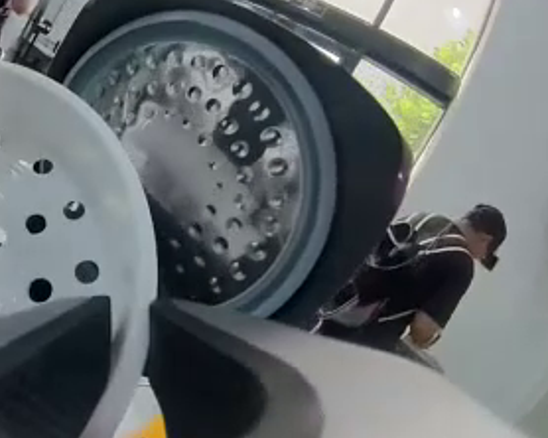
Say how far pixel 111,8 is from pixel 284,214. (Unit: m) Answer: 0.188 m
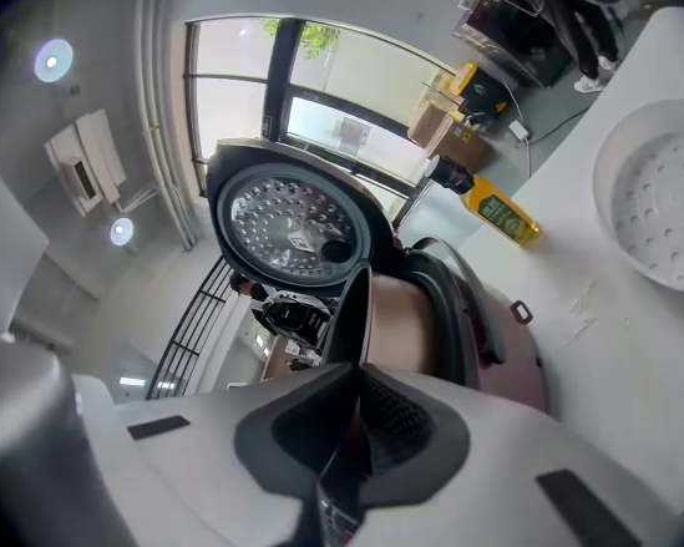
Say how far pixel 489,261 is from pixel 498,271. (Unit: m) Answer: 0.038 m
